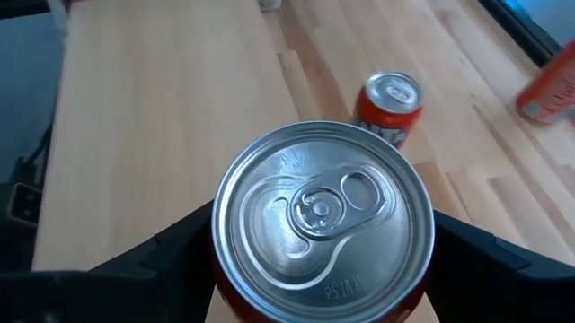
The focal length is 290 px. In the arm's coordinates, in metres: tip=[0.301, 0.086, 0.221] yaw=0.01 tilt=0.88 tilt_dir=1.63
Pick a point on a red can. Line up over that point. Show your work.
Red can: pixel (545, 100)
Spot straight below the gripper: (320, 211)
Offset right in the image ≈ 0.307 m
Offset up in the image ≈ 0.220 m
Image right, in the arm's axes = (cos(yaw), sin(yaw)) = (cos(0.01), sin(0.01)) = (1.000, 0.010)
Image up, in the arm's axes = (-sin(yaw), cos(yaw)) = (-0.010, 1.000)
Move = offset right × image right + offset up × image up = 0.307 × (1.000, 0.010) + 0.220 × (-0.010, 1.000) = (0.305, 0.223) m
Goal = tip + move = (0.301, 0.086) + (0.305, 0.223) = (0.606, 0.309) m
Length of the move = √(0.305² + 0.223²) = 0.378 m
Lined up to begin with (within 0.02 m)? 0.378 ≥ 0.02, so no
